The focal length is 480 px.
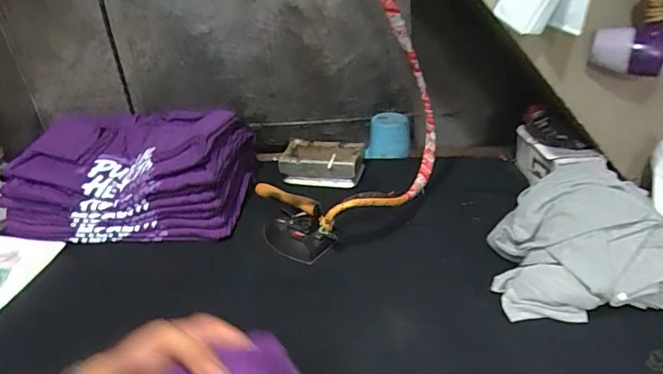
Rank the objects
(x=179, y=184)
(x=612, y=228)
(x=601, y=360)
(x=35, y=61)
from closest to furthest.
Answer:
(x=601, y=360) → (x=612, y=228) → (x=179, y=184) → (x=35, y=61)

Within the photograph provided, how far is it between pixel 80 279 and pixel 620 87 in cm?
123.8

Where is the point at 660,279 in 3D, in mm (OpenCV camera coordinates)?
(552, 156, 796)

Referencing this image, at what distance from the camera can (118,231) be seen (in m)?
1.100

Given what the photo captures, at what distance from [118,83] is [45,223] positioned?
59.3 cm

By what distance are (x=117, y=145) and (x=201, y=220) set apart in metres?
0.388

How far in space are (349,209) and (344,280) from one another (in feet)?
0.480

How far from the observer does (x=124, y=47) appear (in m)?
1.600

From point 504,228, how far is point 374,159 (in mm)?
498

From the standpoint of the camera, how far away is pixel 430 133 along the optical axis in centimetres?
117.6

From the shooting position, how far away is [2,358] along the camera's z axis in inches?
42.43

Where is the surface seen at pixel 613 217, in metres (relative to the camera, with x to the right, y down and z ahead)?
(0.506, 0.055, 0.854)

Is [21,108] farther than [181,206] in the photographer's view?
Yes

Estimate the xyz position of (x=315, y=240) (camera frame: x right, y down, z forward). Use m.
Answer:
(-0.035, 0.116, 1.022)

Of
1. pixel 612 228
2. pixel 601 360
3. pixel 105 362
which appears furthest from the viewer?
pixel 612 228

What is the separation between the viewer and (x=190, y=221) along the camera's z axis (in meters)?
1.075

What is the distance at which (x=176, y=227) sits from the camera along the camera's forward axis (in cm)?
108.2

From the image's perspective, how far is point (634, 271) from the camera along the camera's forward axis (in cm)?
80.5

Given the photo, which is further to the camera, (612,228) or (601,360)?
(612,228)

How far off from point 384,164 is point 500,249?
1.649 ft

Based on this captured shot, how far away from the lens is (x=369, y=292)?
3.155 ft

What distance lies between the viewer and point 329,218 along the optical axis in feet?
3.246

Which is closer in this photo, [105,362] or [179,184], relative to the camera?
[105,362]
